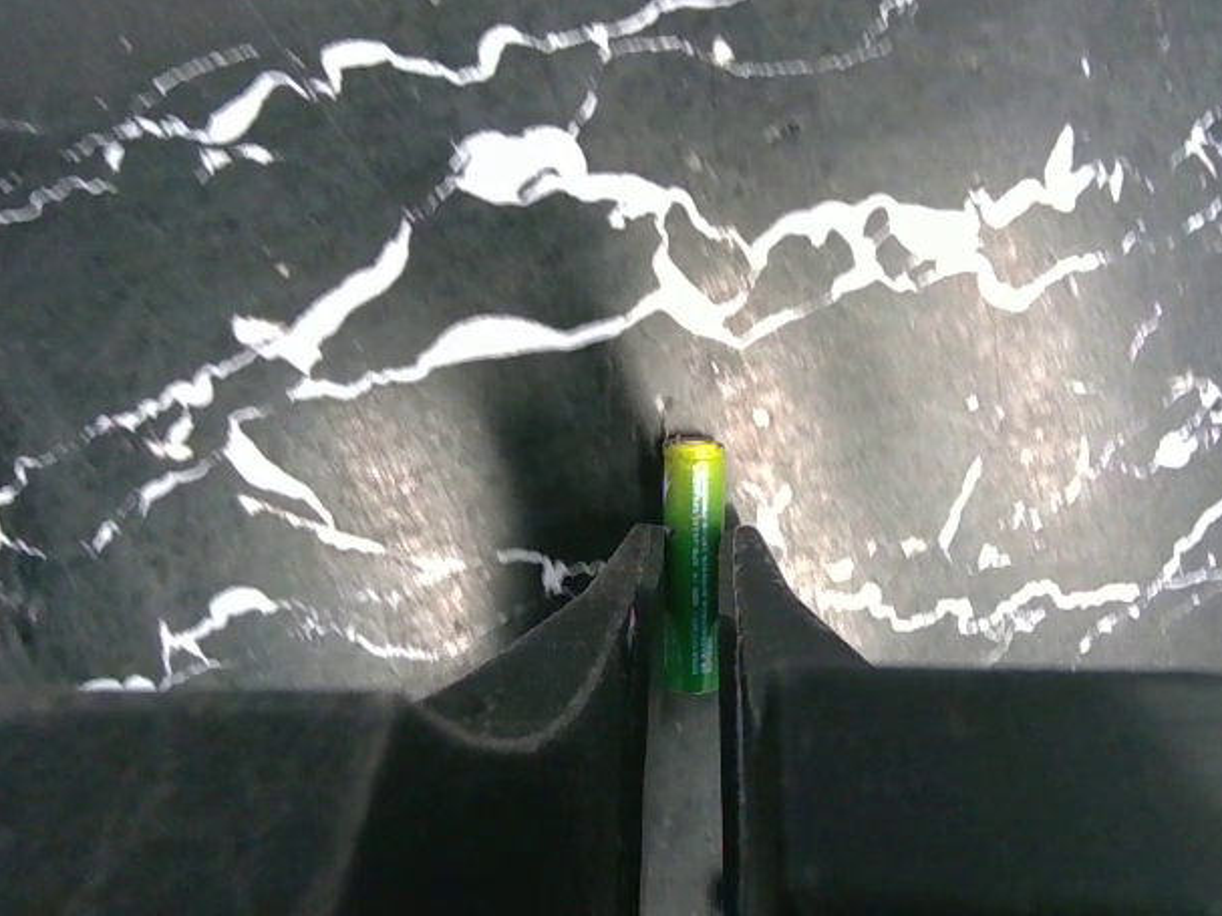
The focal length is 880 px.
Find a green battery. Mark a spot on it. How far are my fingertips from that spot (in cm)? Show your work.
Where the fingertips would meet: at (692, 545), depth: about 14.9 cm
Green battery: at (691, 451), depth: about 14.4 cm
Ahead = object depth - fingertip depth = 14.4 - 14.9 = -0.5 cm
Right of the fingertips: about 0.0 cm
Down from the fingertips: about -1.6 cm
Total distance = sqrt(ahead^2 + right^2 + down^2) = sqrt((-0.5)^2 + 0.0^2 + (-1.6)^2) = 1.7 cm
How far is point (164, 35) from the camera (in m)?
0.130
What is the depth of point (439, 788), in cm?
4.1
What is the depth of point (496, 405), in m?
0.146
